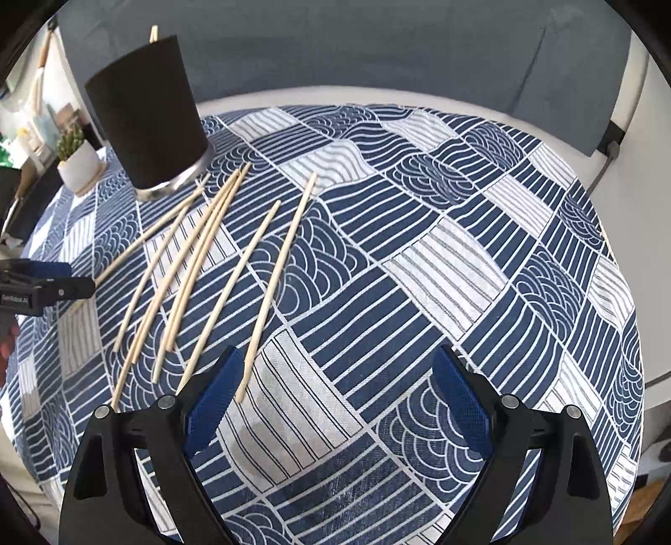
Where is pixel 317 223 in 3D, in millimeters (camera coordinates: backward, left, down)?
(-196, 13, -43)

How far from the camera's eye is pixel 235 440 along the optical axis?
0.391 feet

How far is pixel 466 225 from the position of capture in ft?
0.633

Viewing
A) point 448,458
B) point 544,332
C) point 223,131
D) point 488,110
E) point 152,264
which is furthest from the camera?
point 488,110

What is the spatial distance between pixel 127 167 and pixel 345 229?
0.243 meters

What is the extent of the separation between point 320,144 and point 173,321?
0.225m

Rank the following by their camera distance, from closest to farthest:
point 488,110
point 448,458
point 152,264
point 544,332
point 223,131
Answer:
point 448,458 → point 544,332 → point 152,264 → point 223,131 → point 488,110

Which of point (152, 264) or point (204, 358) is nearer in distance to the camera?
point (204, 358)

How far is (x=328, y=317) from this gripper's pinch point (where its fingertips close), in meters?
0.032

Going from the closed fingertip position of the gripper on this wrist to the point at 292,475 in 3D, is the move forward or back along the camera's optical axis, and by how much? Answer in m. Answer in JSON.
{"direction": "back", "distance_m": 0.019}

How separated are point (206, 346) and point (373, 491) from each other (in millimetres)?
134

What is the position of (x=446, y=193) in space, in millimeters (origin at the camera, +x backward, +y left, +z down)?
(-212, -103, -78)

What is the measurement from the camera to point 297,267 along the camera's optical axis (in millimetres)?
176

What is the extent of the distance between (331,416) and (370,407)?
2.2cm

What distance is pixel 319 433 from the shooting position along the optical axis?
0.404 feet

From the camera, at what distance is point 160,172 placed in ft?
0.686

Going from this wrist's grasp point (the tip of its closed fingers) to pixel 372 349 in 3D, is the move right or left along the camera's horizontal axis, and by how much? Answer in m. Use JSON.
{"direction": "right", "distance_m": 0.021}

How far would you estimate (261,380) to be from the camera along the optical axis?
138 mm

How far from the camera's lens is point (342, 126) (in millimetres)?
273

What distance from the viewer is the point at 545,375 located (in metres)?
0.128

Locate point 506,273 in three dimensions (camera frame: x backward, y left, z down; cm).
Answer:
(-17.0, -13.5, -0.4)

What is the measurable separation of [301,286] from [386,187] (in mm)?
118

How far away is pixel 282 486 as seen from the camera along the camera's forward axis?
10.6 cm

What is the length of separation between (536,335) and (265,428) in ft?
0.633

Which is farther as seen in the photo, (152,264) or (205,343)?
(152,264)

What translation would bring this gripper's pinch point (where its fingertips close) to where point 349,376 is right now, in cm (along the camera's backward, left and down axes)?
(-1.0, -0.8, 1.9)

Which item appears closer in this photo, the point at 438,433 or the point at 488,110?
the point at 438,433
